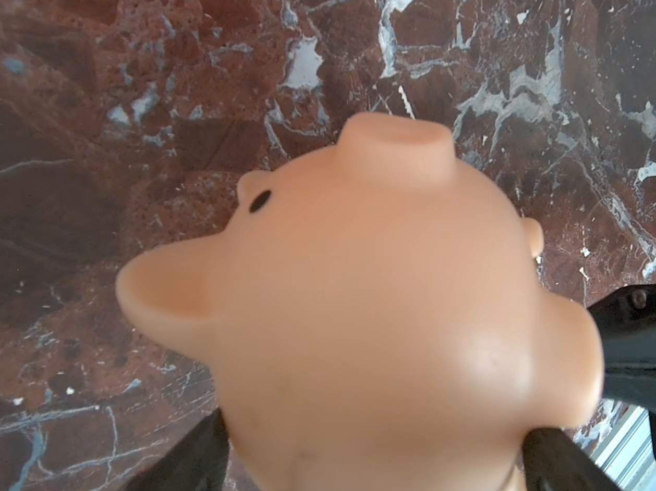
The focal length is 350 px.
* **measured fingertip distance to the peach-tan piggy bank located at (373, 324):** 1.6in
